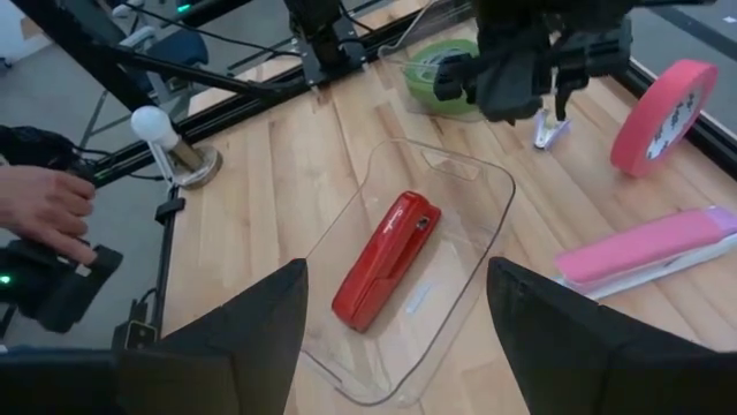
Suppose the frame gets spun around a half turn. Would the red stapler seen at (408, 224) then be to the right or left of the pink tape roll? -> right
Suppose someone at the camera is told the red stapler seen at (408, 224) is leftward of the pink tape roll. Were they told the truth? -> yes
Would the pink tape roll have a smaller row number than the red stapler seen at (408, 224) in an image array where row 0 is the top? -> yes
